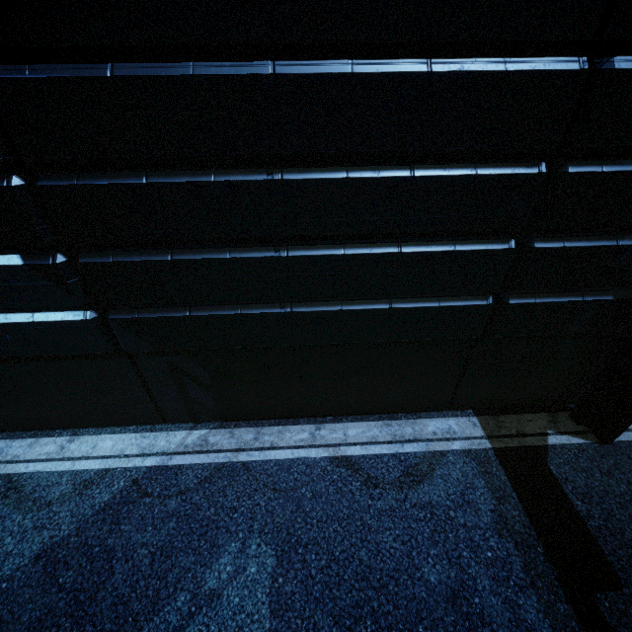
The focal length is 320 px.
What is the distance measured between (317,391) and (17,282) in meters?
4.88

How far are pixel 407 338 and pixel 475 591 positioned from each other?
3692 millimetres

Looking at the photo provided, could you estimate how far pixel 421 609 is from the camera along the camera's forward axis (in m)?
4.34

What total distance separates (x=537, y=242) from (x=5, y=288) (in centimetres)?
719

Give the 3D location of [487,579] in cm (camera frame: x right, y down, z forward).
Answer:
(249, 383, 460)

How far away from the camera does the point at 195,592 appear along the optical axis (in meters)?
4.52

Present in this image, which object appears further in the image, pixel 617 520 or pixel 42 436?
pixel 42 436

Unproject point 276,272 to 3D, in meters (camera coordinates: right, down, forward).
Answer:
(-0.53, -0.60, 4.29)

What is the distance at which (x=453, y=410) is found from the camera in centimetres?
686

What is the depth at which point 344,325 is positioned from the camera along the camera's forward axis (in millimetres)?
4934

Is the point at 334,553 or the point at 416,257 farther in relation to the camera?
the point at 334,553

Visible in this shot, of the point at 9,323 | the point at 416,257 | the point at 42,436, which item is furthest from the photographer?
the point at 42,436

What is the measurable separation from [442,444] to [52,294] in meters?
7.01

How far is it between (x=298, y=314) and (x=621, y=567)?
20.0ft

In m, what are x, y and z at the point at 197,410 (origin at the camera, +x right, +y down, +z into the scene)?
(-2.39, 1.91, 6.40)

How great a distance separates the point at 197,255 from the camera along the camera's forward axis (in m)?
4.12

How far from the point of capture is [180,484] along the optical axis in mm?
5699

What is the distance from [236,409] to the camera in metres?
6.45

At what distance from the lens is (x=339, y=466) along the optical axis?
5.92 metres

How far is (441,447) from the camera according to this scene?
6.19m

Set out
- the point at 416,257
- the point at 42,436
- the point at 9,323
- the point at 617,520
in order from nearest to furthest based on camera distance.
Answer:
the point at 416,257, the point at 9,323, the point at 617,520, the point at 42,436

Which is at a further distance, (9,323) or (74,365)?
(74,365)

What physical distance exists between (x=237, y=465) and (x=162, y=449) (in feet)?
5.18
